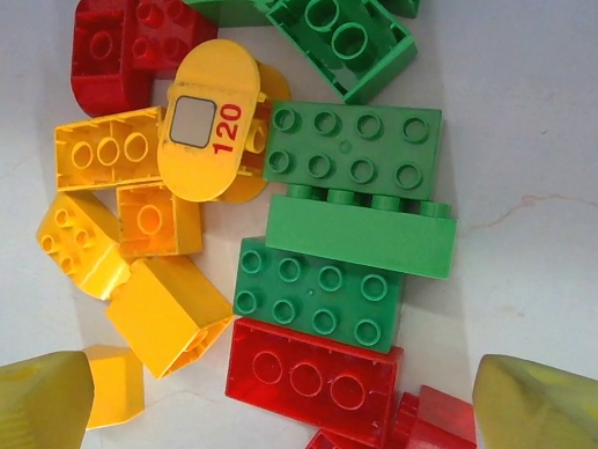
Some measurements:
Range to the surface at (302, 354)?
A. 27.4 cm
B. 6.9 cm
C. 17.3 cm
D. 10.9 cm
C.
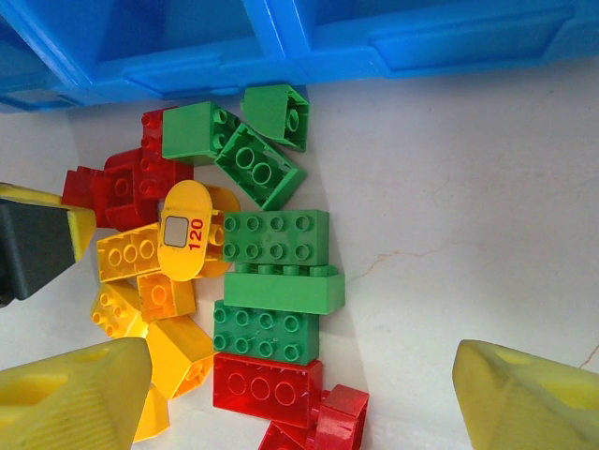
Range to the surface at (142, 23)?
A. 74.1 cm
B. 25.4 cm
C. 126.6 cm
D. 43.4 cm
B.
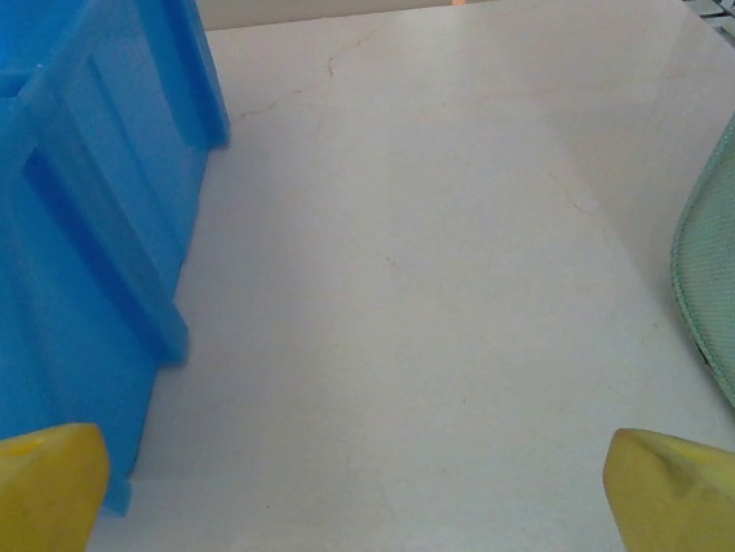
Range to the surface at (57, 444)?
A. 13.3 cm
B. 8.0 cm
B.
